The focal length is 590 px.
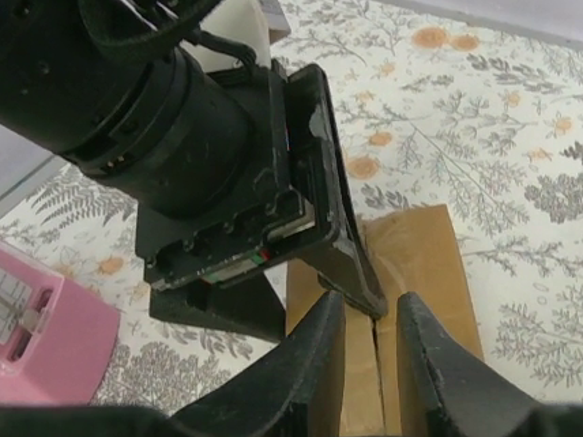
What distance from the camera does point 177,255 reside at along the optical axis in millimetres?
250

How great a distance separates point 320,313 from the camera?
126 millimetres

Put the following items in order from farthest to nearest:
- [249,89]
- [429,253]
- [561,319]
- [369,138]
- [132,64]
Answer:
[369,138] > [561,319] > [429,253] > [249,89] > [132,64]

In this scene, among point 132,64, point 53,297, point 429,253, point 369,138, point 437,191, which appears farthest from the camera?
point 369,138

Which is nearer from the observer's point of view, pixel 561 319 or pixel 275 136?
pixel 275 136

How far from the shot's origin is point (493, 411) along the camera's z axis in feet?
0.233

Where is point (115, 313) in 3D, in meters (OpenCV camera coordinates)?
(-0.137, 0.076, 0.487)

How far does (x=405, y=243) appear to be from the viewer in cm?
31.5

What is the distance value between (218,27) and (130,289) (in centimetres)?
29.5

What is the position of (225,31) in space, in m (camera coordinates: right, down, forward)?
(-0.029, -0.083, 0.272)

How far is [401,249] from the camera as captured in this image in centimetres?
31.2

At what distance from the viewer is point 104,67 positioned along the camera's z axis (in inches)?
7.56

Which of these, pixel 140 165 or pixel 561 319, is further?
pixel 561 319

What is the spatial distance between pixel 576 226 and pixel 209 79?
32.9cm

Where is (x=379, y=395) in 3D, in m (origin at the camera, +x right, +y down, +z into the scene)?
(0.040, 0.080, 0.263)

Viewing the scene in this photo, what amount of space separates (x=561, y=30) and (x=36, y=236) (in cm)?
56.9

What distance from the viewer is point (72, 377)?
437 mm

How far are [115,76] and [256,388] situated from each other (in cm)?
13.8

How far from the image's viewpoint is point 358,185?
0.520m

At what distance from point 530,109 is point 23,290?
17.40 inches

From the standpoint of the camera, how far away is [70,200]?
605 mm

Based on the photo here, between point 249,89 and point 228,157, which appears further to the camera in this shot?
point 249,89

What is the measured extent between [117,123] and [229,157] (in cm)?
4.6
